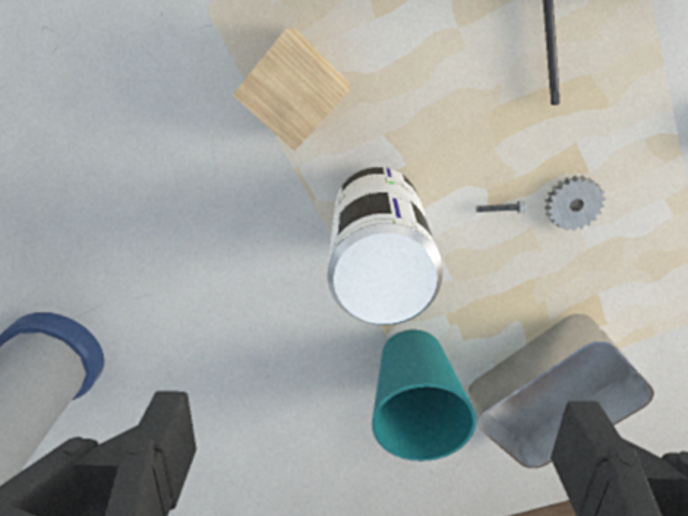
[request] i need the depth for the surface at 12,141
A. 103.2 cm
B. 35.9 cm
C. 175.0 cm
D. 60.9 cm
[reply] B
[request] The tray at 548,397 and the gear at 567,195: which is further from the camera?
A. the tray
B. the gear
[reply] A
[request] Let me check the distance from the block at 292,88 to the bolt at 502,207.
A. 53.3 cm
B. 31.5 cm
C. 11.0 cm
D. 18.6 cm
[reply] D
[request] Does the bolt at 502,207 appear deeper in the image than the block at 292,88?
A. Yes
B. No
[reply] A
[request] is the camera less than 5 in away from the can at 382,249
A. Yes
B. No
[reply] B
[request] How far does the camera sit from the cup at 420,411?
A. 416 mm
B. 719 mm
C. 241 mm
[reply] A
